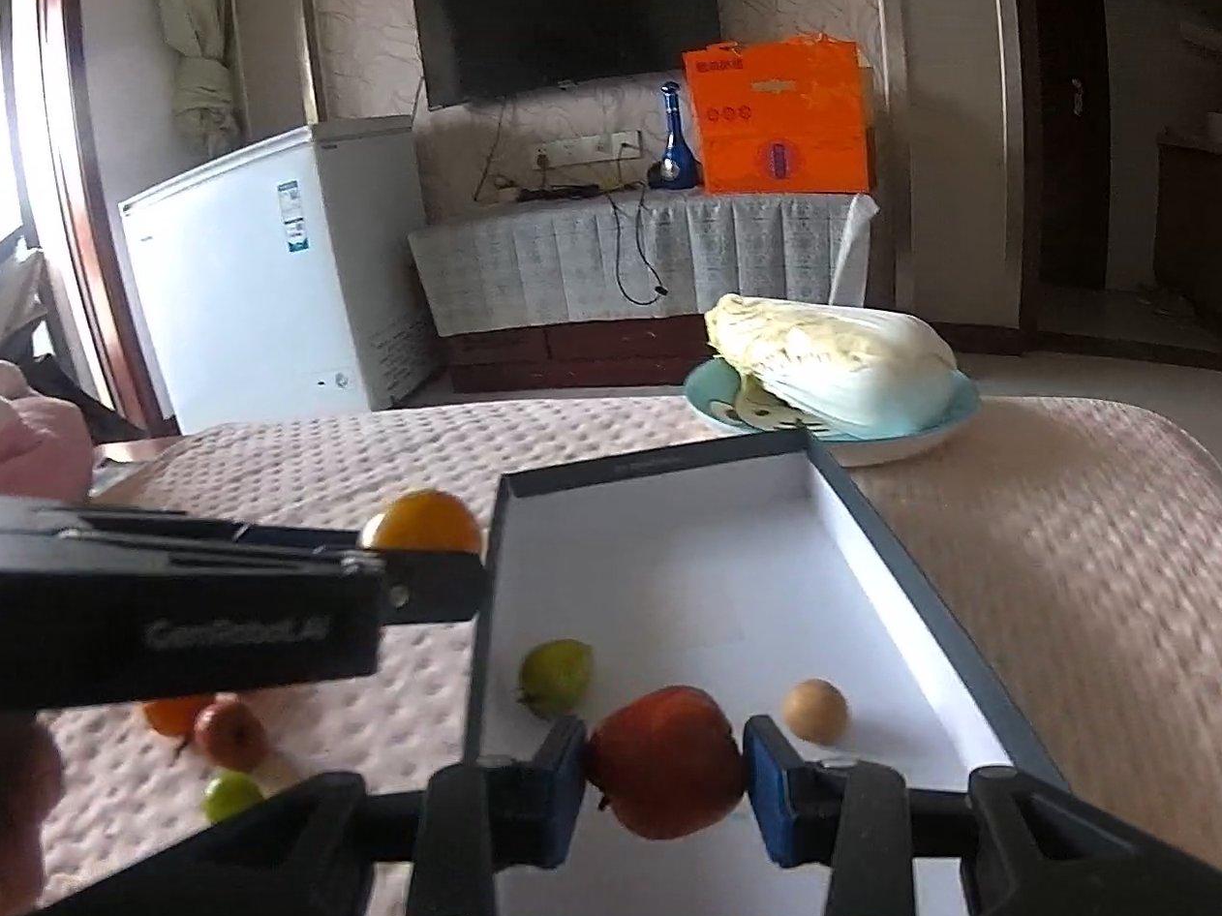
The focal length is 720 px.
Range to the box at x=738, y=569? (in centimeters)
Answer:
Approx. 35.5cm
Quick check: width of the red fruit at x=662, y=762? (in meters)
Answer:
Approx. 0.027m
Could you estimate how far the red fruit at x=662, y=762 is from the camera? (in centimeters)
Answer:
Approx. 12.9cm
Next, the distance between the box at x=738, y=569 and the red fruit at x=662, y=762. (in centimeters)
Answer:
Approx. 23.1cm
